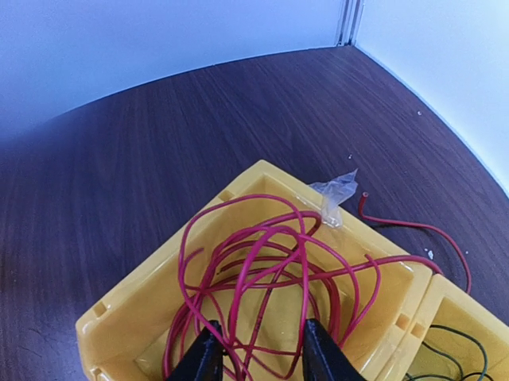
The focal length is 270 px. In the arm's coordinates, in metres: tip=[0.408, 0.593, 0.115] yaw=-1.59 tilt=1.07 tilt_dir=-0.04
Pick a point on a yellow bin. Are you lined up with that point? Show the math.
Yellow bin: at (122, 332)
Spot straight below the gripper: (259, 347)
Error right in the picture: about -0.075 m
Error up in the picture: about -0.001 m
Picture right, in the arm's axes = (cos(yaw), sin(yaw)) = (cos(-1.59), sin(-1.59)) = (-0.019, -1.000)
Picture up, in the arm's axes = (-sin(yaw), cos(yaw)) = (1.000, -0.019)
Move = error right * picture right + error up * picture up = -0.075 * (-0.019, -1.000) + (-0.001) * (1.000, -0.019) = (0.000, 0.075) m
Target = tip + move = (0.408, 0.593) + (0.000, 0.075) = (0.408, 0.668) m
Distance to move = sqrt(0.000^2 + 0.075^2) = 0.075 m
Lined up (within 0.02 m)? 0.075 >= 0.02, so no
